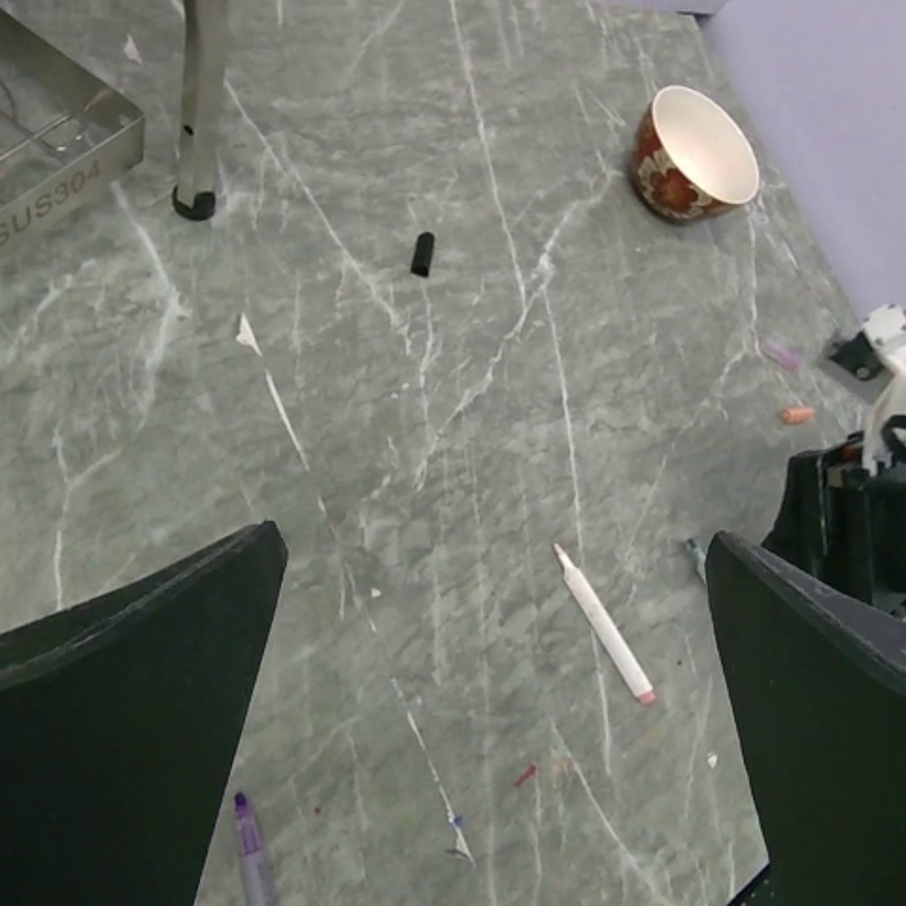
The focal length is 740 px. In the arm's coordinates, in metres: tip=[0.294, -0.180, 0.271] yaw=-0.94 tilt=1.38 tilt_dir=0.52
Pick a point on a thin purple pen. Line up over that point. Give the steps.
Thin purple pen: at (253, 863)
Where the gripper would land: (246, 702)
Gap right in the image ~ 0.014 m
Gap up in the image ~ -0.069 m
Image right, in the arm's axes = (cos(yaw), sin(yaw)) = (cos(-0.94), sin(-0.94)) = (0.590, -0.808)
Image up, in the arm's axes = (-sin(yaw), cos(yaw)) = (0.808, 0.590)
Move = gap right * image right + gap up * image up = 0.014 * (0.590, -0.808) + (-0.069) * (0.808, 0.590) = (-0.047, -0.052) m
New position = tip + move = (0.294, -0.180) + (-0.047, -0.052) = (0.247, -0.232) m
Distance to move = sqrt((-0.047)**2 + (-0.052)**2) = 0.070 m
Already lined up (within 0.02 m)? 0.070 >= 0.02, so no
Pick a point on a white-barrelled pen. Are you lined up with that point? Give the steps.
White-barrelled pen: at (586, 595)
Where the gripper would land: (246, 702)
Gap right in the image ~ 0.191 m
Gap up in the image ~ 0.080 m
Image right, in the arm's axes = (cos(yaw), sin(yaw)) = (cos(-0.94), sin(-0.94)) = (0.590, -0.808)
Image up, in the arm's axes = (-sin(yaw), cos(yaw)) = (0.808, 0.590)
Move = gap right * image right + gap up * image up = 0.191 * (0.590, -0.808) + 0.080 * (0.808, 0.590) = (0.177, -0.107) m
New position = tip + move = (0.294, -0.180) + (0.177, -0.107) = (0.471, -0.287) m
Distance to move = sqrt(0.177**2 + (-0.107)**2) = 0.207 m
Lined up (within 0.02 m)? 0.207 >= 0.02, so no
